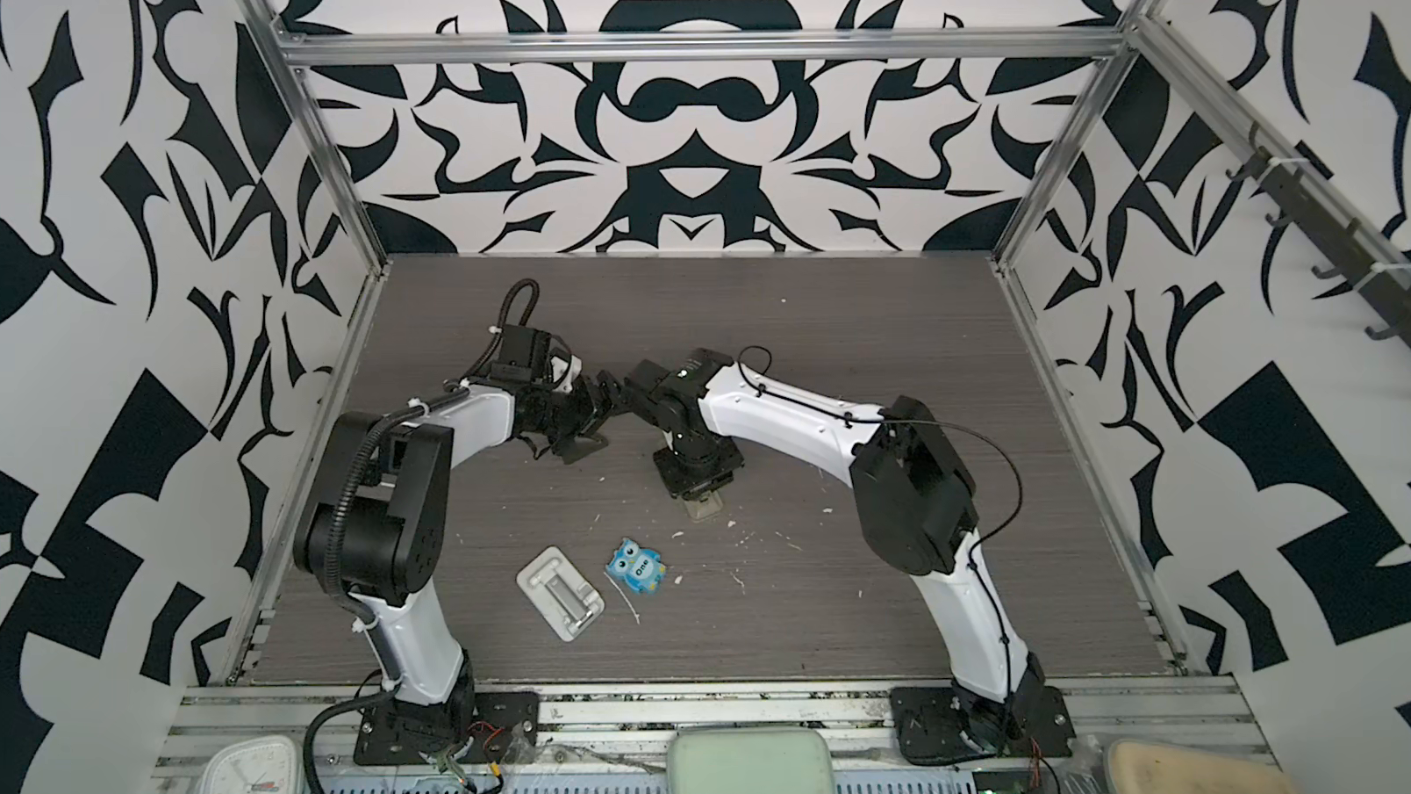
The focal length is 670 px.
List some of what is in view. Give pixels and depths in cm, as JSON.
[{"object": "white phone stand", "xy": [562, 593], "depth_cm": 82.9}, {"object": "green sponge pad", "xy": [712, 775], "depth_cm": 68.9}]
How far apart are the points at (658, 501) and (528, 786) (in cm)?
35.5
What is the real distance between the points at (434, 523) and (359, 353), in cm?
69.4
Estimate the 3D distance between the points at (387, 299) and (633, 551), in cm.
66.6
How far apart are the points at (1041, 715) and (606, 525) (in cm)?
55.5
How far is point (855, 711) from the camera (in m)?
0.767
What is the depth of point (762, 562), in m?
0.881
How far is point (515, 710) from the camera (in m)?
0.760
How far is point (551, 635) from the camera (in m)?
0.818
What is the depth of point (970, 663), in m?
0.636
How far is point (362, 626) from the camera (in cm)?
52.4
